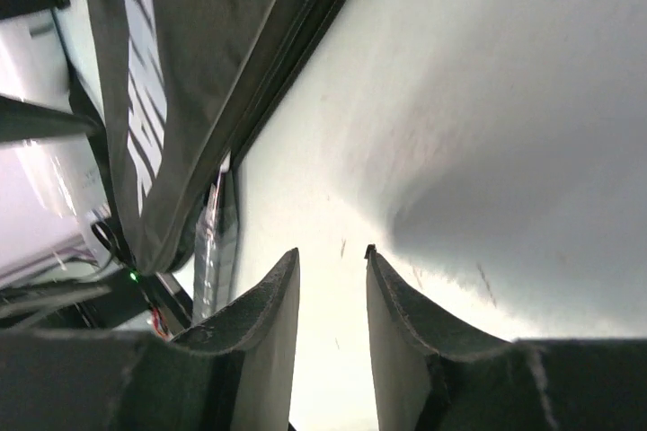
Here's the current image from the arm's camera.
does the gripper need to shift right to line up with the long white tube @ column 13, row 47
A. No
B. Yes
A

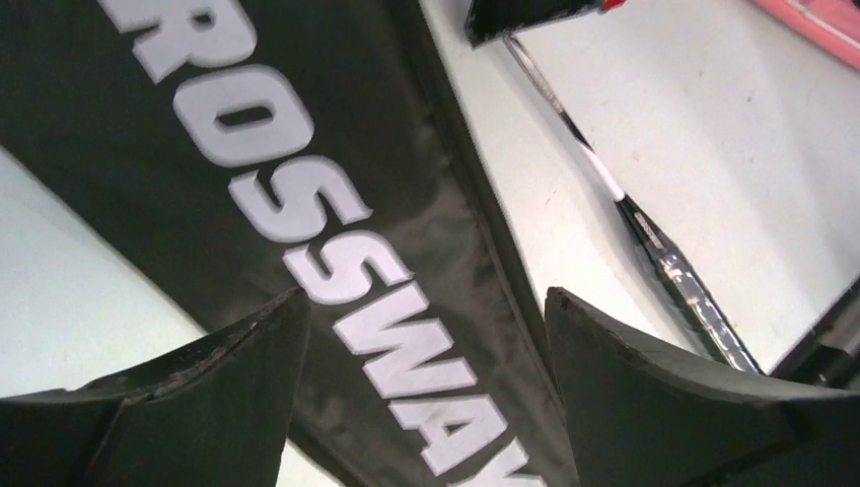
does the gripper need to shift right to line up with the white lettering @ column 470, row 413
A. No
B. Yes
B

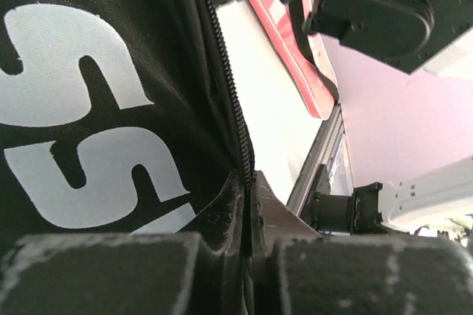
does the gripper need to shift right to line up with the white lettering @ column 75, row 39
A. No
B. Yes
A

